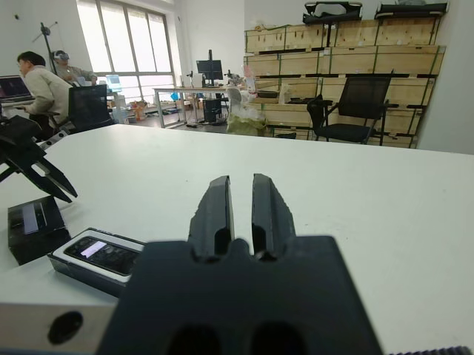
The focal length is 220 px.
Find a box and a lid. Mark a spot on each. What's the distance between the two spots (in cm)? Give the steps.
Box: at (75, 262), depth ≈ 20.6 cm
Lid: at (33, 225), depth ≈ 25.2 cm
Gap in the image plane ≈ 9.0 cm
Depth gap = 25.2 − 20.6 = 4.6 cm
Distance = √(gap in the image plane² + depth gap²) = √(9.0² + 4.6²) = 10.1 cm
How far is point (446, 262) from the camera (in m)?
0.220
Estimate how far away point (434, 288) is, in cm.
19.3
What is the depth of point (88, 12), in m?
3.498
